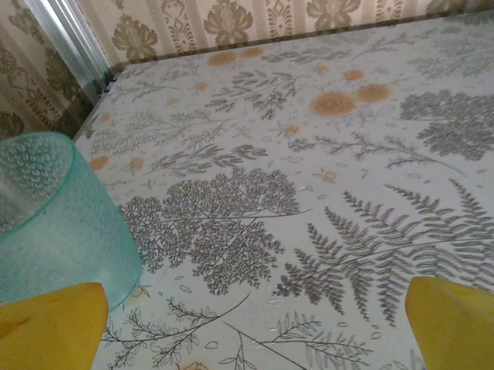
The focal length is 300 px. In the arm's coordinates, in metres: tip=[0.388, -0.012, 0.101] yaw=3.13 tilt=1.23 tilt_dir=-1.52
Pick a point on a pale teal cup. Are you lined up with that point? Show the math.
Pale teal cup: at (65, 237)
Where the gripper would land, going straight down: (282, 364)
Gap right in the picture ~ -0.086 m
Gap up in the picture ~ 0.036 m
Picture right, in the arm's axes = (cos(yaw), sin(yaw)) = (cos(3.13), sin(3.13)) = (-1.000, 0.012)
Picture up, in the arm's axes = (-sin(yaw), cos(yaw)) = (-0.012, -1.000)
Move = gap right * picture right + gap up * picture up = -0.086 * (-1.000, 0.012) + 0.036 * (-0.012, -1.000) = (0.086, -0.037) m
New position = tip + move = (0.388, -0.012) + (0.086, -0.037) = (0.474, -0.049) m
Distance to move = sqrt(0.086**2 + (-0.037)**2) = 0.094 m
Lined up (within 0.02 m)? 0.094 >= 0.02, so no
